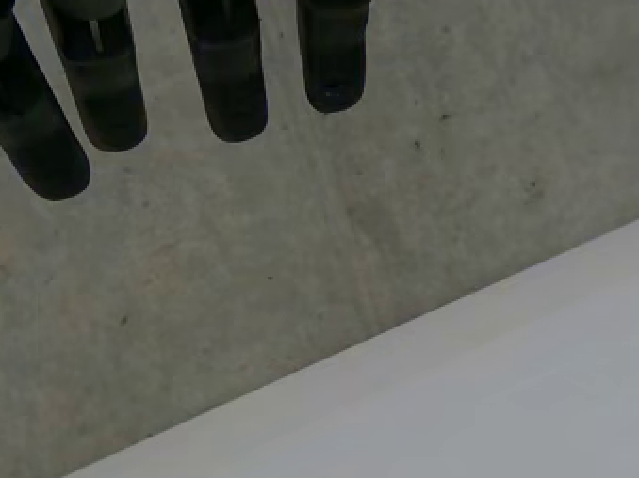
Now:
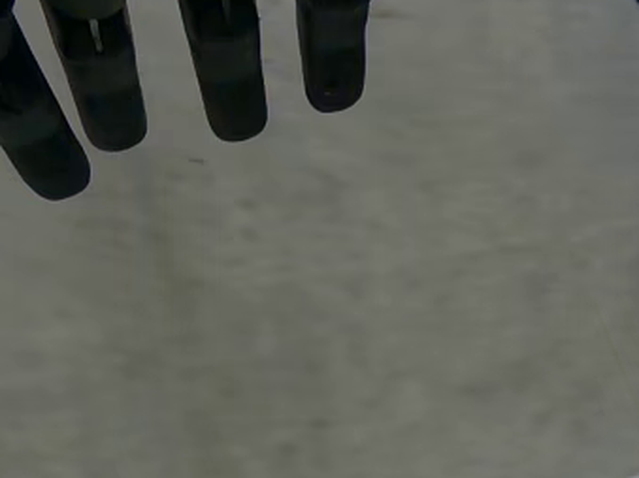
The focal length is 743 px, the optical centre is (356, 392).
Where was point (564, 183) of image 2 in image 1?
out of view
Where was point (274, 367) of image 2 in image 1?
[396, 60]
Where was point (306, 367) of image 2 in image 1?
[427, 59]
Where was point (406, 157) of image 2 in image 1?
out of view
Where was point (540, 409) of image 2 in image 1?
out of view
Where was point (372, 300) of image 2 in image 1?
out of view
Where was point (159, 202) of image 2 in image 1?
out of view
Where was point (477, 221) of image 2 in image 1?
out of view
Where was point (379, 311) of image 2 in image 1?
out of view
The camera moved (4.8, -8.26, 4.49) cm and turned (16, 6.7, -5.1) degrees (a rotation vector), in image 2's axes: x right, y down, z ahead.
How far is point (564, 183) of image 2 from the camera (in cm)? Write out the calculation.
Match in image 1: out of view, so can't triangulate
Depth by eye ≈ 88.0 cm
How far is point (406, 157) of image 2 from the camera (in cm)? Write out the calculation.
Match in image 1: out of view, so can't triangulate
Depth by eye ≈ 77.0 cm
